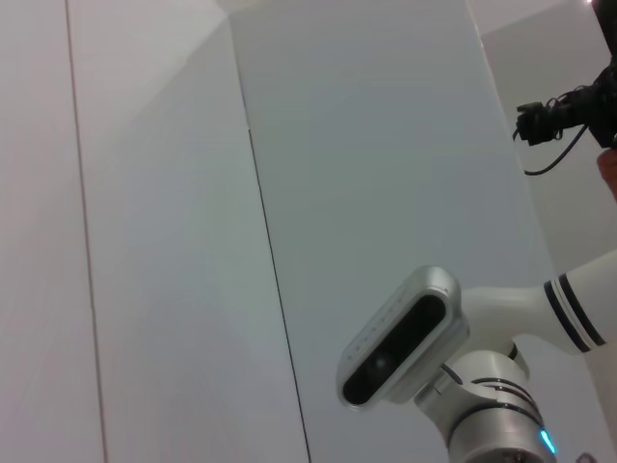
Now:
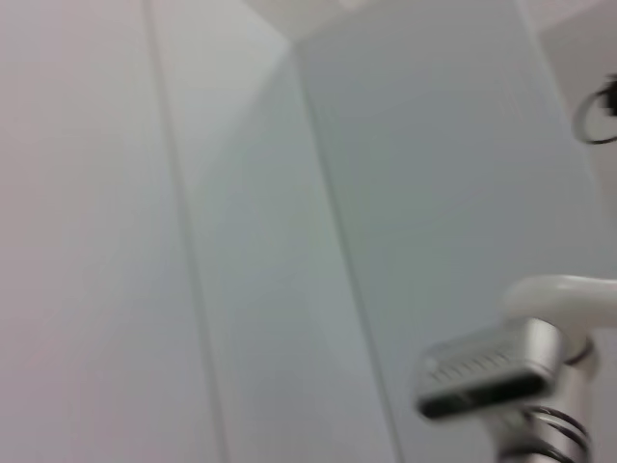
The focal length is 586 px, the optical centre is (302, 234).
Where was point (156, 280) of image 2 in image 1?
[42, 248]
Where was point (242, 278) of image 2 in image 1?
[149, 254]
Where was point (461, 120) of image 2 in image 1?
[394, 104]
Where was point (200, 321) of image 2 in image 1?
[93, 298]
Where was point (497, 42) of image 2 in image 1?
[435, 27]
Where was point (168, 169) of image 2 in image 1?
[66, 125]
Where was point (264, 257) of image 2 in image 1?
[177, 233]
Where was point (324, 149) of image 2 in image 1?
[253, 127]
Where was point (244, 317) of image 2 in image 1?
[148, 297]
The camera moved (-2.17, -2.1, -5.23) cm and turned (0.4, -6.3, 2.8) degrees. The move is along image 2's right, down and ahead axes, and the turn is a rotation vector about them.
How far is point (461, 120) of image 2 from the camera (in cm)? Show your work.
Match in image 1: (394, 104)
Lens distortion: small
With the camera's turn undone = (394, 104) rotated by (-0.4, 6.3, -2.8) degrees = (455, 99)
Disparity in y = 99 - 120 = -21 px
Pixels from centre = 99 - 234 = -135 px
Depth = (focal length * move down - pixels from centre * move ahead) / disparity = (586 * (-2.1) - (-135) * (-5.23)) / (-21) = (-1230.6 - 706.05) / (-21) = -1936.65 / (-21) = 92.2 cm
